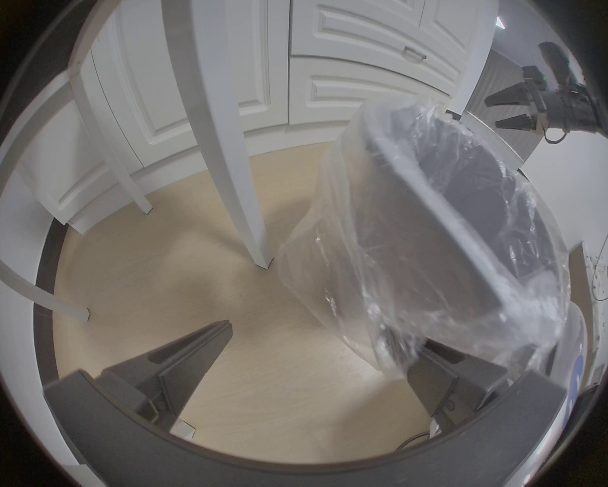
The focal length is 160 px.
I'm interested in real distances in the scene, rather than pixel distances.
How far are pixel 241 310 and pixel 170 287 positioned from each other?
14.9 cm

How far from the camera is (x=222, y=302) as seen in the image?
247 mm

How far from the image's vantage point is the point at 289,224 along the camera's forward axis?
1.079 feet

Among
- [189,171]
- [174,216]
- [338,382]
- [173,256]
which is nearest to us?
[338,382]

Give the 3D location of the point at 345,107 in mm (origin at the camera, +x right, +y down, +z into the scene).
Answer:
(125, -409, 394)

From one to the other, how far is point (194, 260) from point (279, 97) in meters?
0.417

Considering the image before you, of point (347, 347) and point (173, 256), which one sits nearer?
point (347, 347)

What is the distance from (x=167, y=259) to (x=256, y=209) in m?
0.263

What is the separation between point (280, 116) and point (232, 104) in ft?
1.241

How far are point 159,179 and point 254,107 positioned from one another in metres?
0.321

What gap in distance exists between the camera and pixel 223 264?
27.9 centimetres

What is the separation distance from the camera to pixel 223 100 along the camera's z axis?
0.070m

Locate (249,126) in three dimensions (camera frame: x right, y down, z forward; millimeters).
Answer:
(-138, -297, 352)

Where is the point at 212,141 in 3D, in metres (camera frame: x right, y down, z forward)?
(-0.058, -0.065, 0.086)

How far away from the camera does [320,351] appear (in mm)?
222

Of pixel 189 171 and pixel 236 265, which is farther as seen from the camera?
pixel 189 171

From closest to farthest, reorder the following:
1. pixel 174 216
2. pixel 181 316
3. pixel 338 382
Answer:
pixel 338 382
pixel 181 316
pixel 174 216

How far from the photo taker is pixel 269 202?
356 mm

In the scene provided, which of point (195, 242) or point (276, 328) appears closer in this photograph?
point (276, 328)

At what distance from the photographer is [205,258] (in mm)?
281

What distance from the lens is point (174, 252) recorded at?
282 millimetres

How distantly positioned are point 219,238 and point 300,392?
30.2 centimetres

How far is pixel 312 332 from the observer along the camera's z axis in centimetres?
23.6
